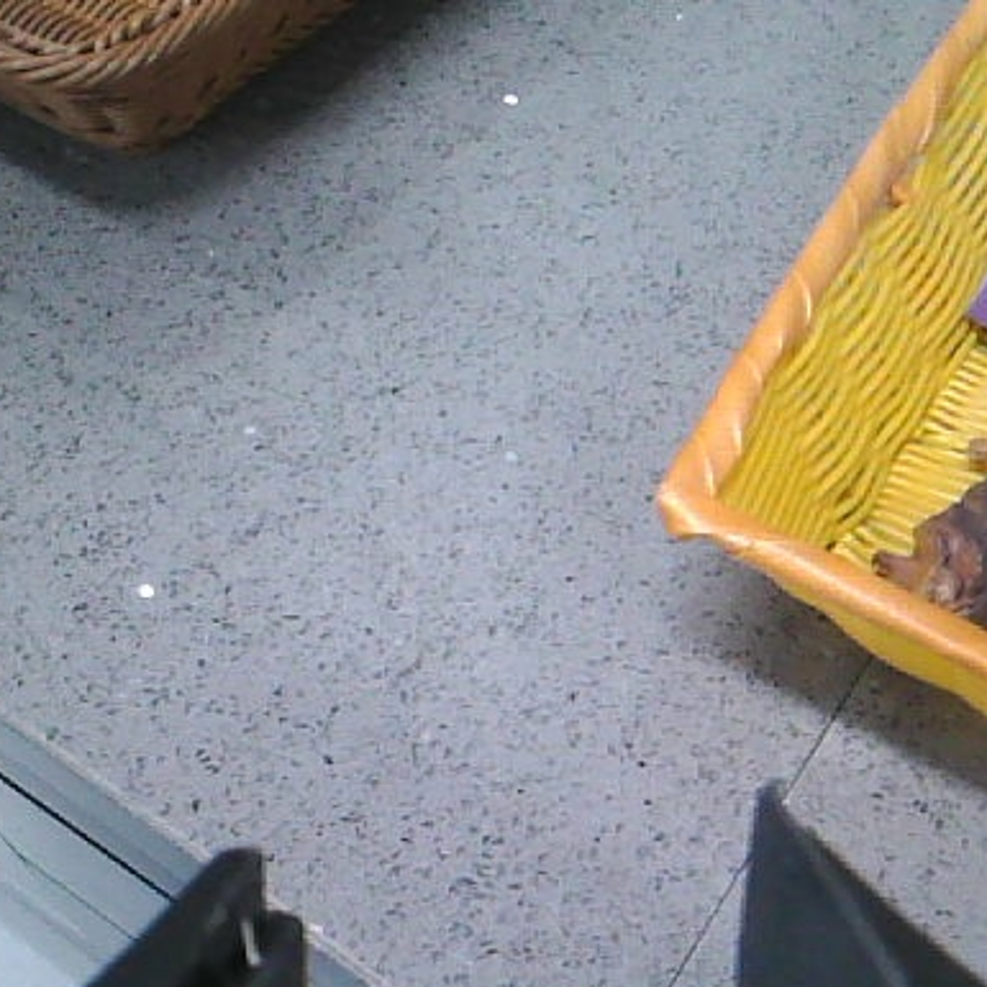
If the goal is clearance from the bright yellow woven basket near (x=831, y=437), is the correct sideways move for the gripper right or left?
Left
Does a forward translation of 50 centimetres carry the gripper's fingertips past the point level with the bright yellow woven basket near (x=831, y=437)? Yes or no?
Yes
